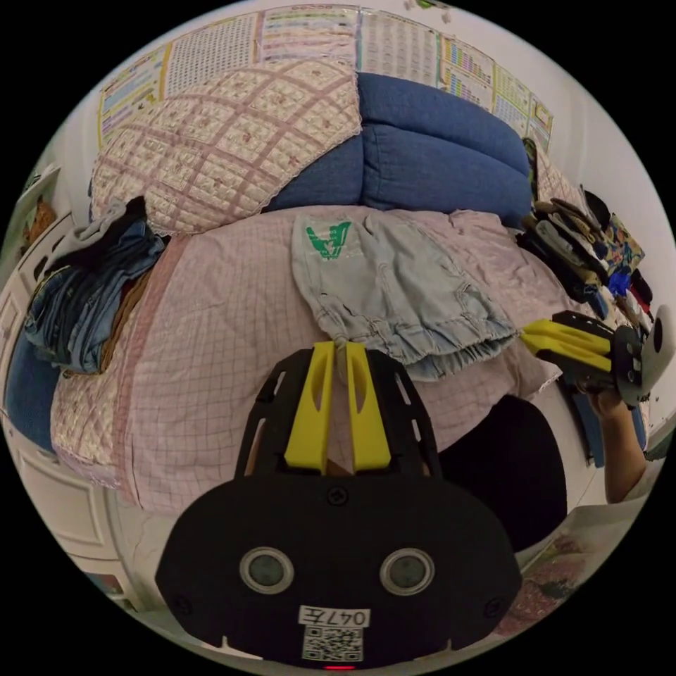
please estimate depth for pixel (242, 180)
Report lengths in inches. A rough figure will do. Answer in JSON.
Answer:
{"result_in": 42}
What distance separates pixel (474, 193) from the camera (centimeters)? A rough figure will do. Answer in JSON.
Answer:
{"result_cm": 146}
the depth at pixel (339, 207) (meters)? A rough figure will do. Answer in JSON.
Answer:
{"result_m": 1.54}
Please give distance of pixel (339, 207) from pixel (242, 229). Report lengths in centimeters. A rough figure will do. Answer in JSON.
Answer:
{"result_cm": 87}
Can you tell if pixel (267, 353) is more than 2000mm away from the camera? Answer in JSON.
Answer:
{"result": false}
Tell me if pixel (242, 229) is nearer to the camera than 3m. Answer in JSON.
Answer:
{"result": true}
